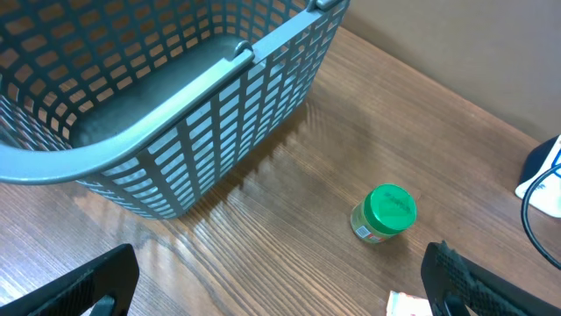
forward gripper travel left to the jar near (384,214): 23.3 centimetres
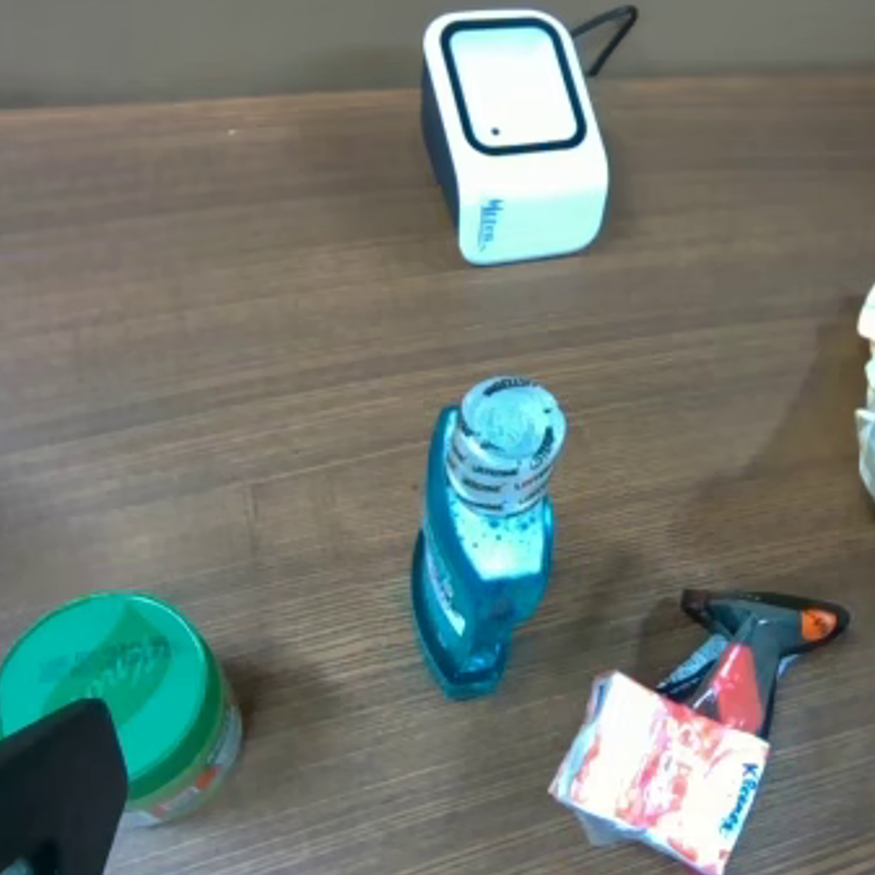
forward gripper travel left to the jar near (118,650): 14.7 centimetres
